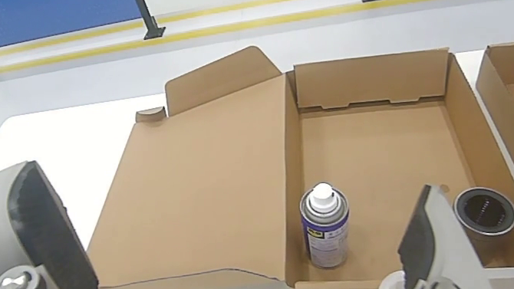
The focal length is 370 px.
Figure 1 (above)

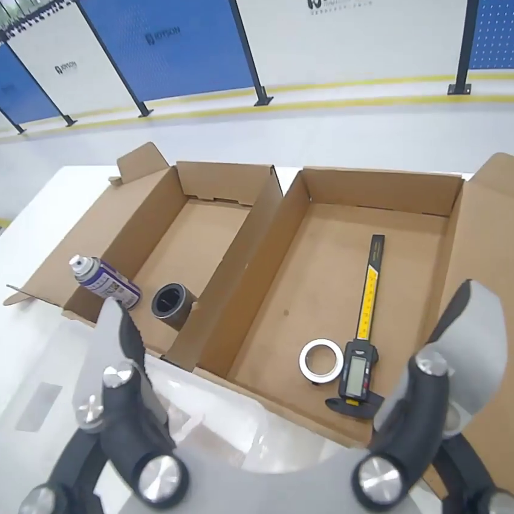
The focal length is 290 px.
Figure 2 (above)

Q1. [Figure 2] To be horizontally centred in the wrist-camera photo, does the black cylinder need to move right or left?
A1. Right.

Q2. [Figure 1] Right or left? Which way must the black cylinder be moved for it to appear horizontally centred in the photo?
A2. Left.

